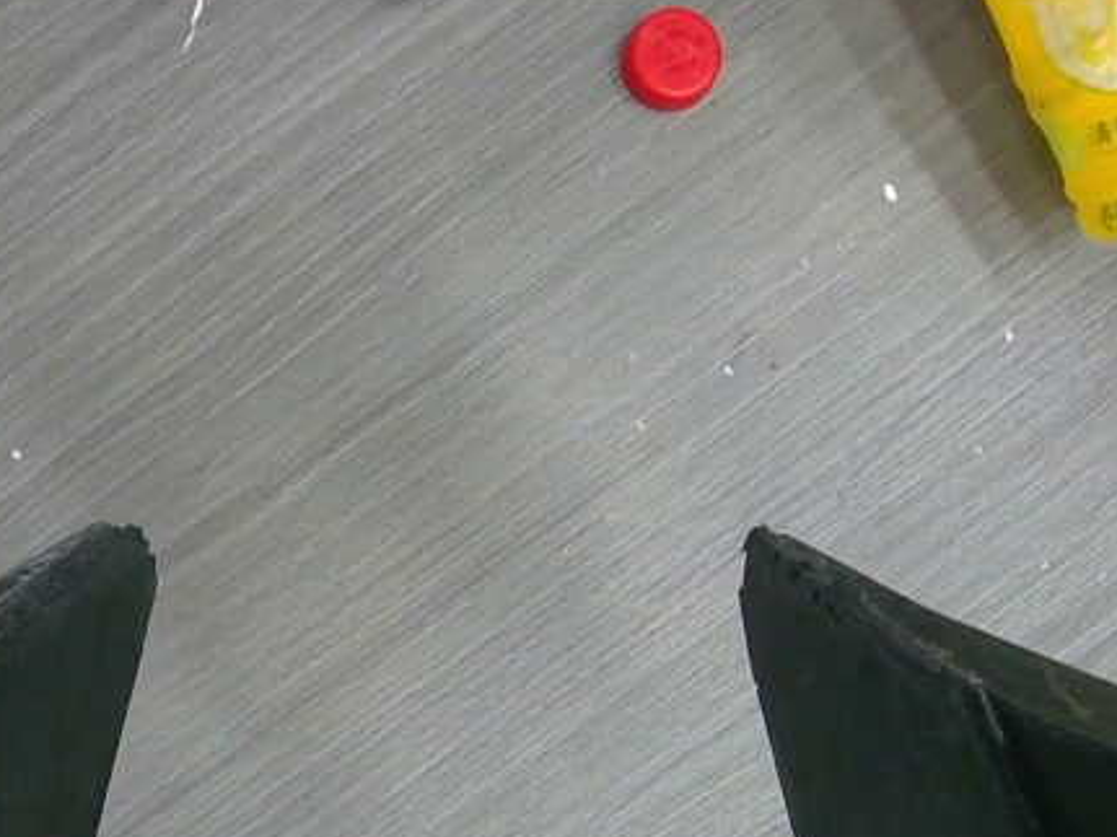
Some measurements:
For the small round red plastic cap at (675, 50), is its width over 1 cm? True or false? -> True.
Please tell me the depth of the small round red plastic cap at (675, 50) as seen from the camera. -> 32.6 cm.
